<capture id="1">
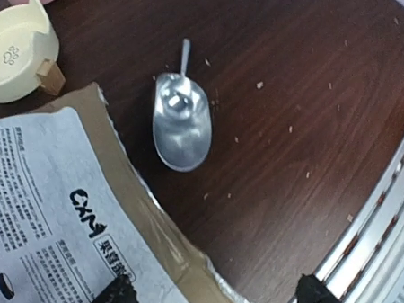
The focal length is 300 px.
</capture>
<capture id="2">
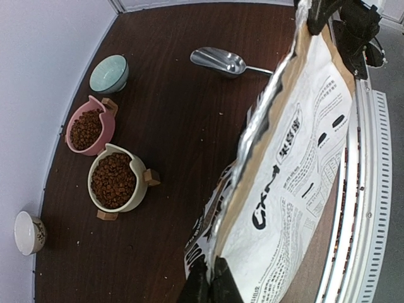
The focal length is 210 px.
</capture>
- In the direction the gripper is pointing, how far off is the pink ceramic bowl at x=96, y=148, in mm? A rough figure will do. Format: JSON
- {"estimate_mm": 327}
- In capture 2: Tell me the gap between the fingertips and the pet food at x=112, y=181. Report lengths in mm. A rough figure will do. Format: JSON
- {"estimate_mm": 328}
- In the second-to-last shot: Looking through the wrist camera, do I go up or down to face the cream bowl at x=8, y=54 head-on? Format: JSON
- {"estimate": "up"}
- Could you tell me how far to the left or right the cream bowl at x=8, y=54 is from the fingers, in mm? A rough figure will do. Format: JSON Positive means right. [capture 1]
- {"right_mm": -263}
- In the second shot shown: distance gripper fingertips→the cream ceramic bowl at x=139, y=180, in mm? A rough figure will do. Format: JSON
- {"estimate_mm": 300}
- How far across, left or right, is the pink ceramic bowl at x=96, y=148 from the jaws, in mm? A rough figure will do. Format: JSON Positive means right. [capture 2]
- {"right_mm": -247}
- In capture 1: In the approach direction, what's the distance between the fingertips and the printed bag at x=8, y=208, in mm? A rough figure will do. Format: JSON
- {"estimate_mm": 75}
